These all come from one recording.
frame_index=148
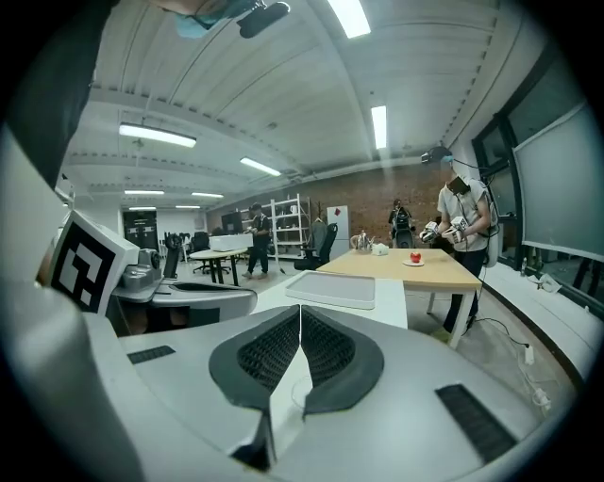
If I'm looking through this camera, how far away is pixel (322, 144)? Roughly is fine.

282 centimetres

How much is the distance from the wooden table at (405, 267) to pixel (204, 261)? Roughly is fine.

461 centimetres

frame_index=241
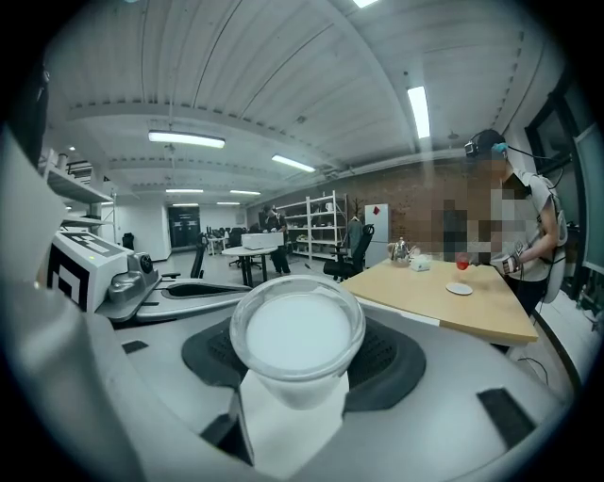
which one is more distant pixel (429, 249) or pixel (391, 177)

Pixel (391, 177)

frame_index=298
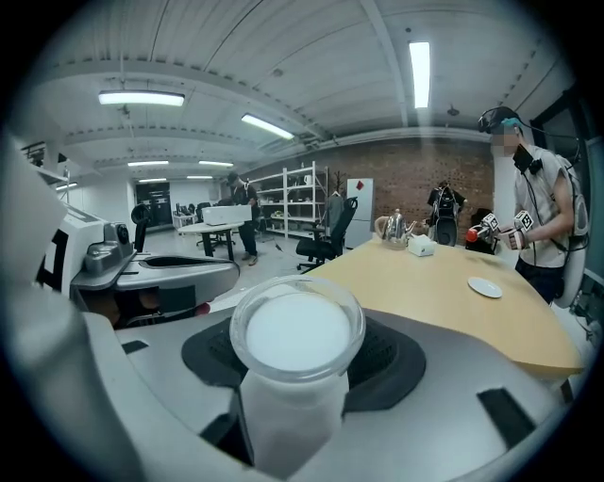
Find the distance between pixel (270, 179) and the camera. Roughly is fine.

444 centimetres

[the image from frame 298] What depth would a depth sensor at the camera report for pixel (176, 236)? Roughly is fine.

452 centimetres

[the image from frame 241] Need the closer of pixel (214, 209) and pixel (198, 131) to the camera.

Pixel (198, 131)

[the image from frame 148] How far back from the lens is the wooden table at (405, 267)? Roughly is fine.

85 centimetres

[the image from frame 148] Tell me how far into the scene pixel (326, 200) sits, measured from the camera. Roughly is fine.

411 centimetres

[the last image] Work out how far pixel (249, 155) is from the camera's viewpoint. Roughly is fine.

452 centimetres

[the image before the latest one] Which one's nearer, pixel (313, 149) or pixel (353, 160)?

Pixel (313, 149)

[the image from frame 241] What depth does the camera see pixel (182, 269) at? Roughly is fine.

371 centimetres

